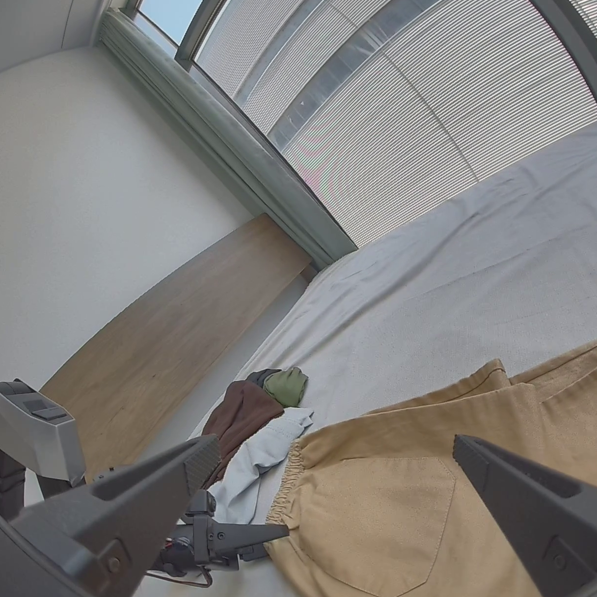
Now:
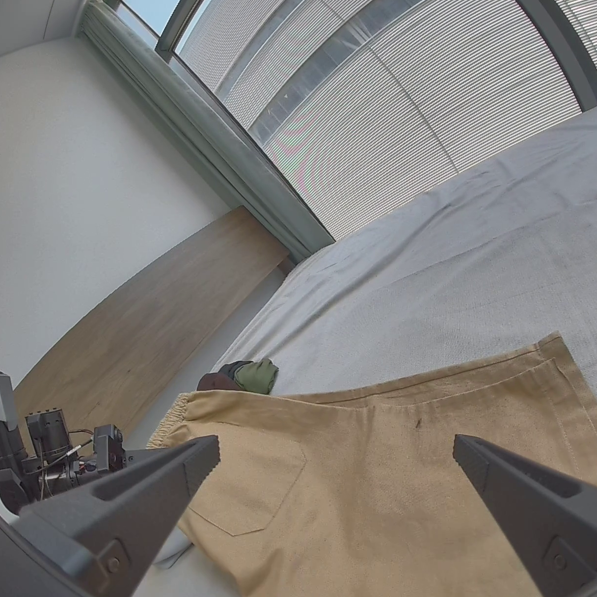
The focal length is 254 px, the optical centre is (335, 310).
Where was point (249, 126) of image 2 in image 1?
[267, 134]
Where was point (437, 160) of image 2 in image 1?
[460, 167]
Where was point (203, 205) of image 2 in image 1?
[226, 212]
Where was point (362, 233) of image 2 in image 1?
[385, 241]
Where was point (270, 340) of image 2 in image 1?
[297, 348]
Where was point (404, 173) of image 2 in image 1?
[427, 179]
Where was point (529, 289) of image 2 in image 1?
[566, 302]
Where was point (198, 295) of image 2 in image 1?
[223, 302]
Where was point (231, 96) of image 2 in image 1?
[249, 104]
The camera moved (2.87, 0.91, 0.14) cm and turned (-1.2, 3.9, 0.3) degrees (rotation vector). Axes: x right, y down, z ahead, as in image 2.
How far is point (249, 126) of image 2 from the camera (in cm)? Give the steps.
Match in image 1: (267, 134)
Lens distortion: too large to triangulate
Depth ≈ 114.2 cm
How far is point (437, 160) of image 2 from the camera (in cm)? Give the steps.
Match in image 1: (460, 167)
Lens distortion: too large to triangulate
Depth ≈ 93.5 cm
